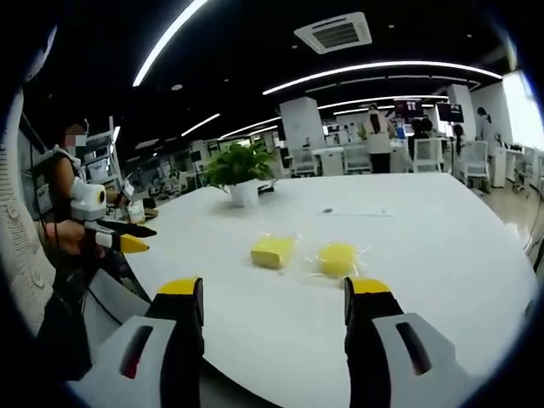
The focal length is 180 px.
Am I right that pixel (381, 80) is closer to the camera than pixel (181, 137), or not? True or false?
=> True.
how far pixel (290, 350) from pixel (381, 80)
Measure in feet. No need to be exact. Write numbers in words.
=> Twenty-one feet.
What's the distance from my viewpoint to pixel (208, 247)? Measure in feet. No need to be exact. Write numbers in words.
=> Two feet.
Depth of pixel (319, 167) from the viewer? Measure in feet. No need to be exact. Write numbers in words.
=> Eleven feet.
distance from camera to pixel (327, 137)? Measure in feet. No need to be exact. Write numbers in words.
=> Eighteen feet.
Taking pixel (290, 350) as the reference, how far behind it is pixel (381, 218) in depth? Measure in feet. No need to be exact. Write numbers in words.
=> One foot.
